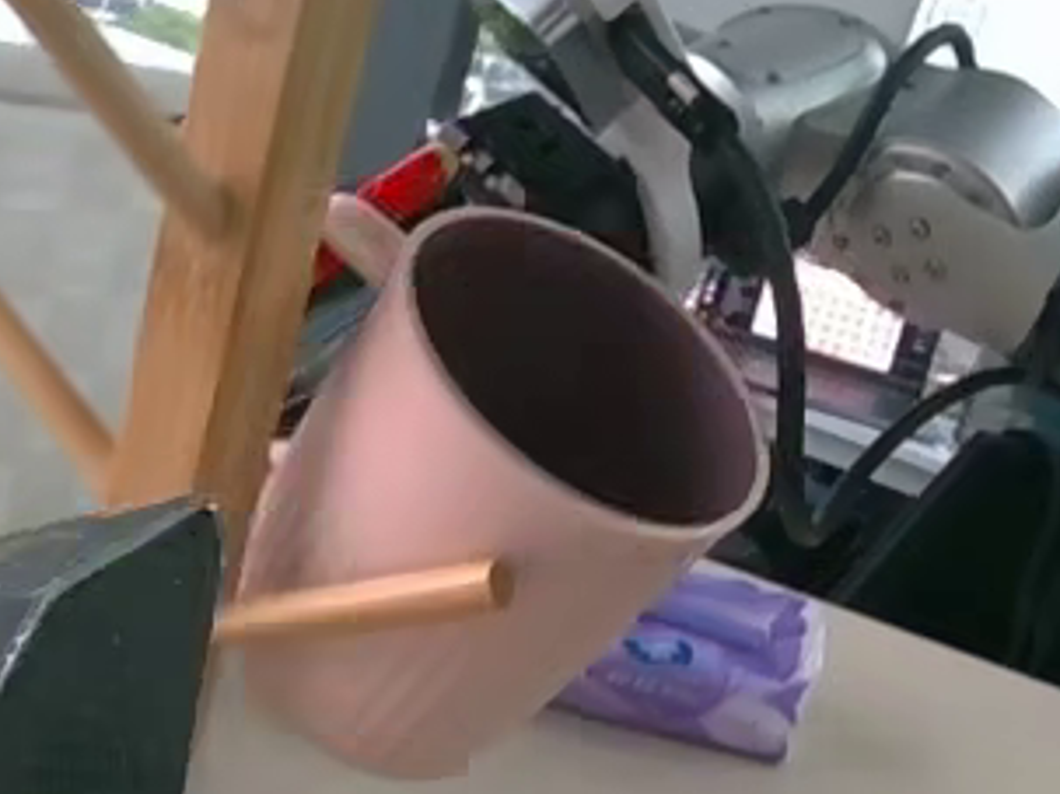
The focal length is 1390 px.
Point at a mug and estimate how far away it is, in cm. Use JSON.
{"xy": [474, 487], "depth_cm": 22.7}
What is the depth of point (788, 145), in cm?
34.5
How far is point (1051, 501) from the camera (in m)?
1.003
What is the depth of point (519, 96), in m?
0.313
